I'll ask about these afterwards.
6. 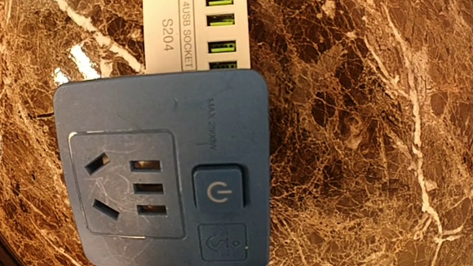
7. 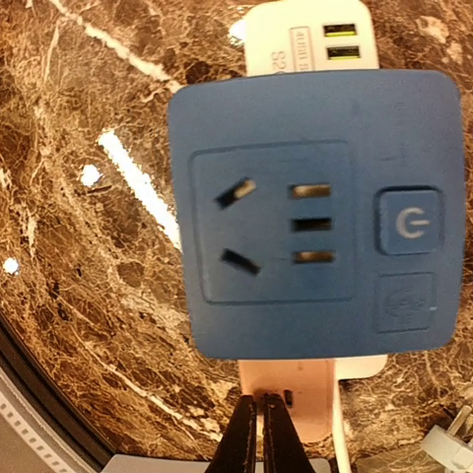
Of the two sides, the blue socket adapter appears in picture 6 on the left.
